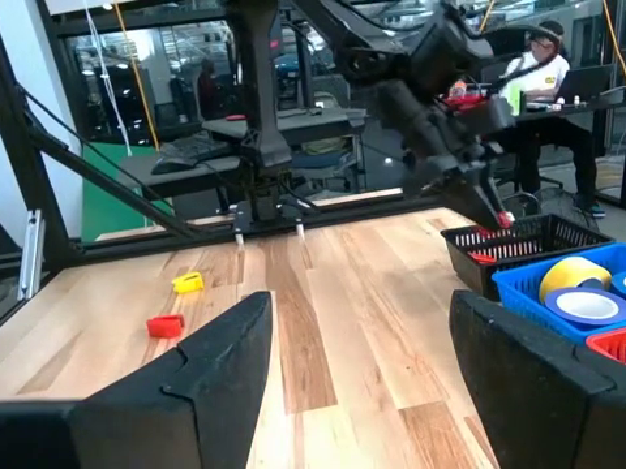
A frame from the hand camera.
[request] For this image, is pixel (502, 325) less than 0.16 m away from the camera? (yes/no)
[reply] Yes.
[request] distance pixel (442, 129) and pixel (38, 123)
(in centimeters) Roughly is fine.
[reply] 60 cm.
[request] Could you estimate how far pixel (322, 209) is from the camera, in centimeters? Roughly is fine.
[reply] 80 cm.
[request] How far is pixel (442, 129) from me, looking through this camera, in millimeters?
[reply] 463 mm.
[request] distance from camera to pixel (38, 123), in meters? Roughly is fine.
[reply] 0.66 m.
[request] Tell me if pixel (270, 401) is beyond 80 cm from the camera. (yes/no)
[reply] No.
